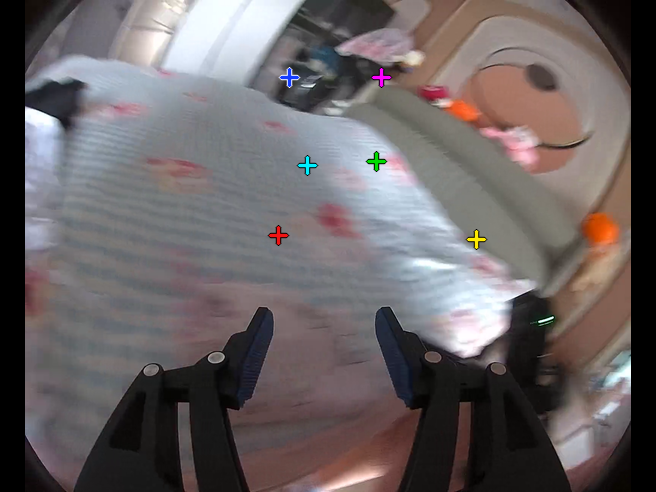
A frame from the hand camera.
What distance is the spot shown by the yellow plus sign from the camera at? about 0.741 m
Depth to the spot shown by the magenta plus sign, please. about 1.269 m
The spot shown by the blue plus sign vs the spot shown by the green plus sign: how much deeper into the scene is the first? about 0.743 m
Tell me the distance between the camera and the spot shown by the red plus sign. about 0.356 m
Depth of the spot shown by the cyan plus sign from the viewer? about 0.656 m
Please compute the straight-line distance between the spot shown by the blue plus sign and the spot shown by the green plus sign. about 1.458 m
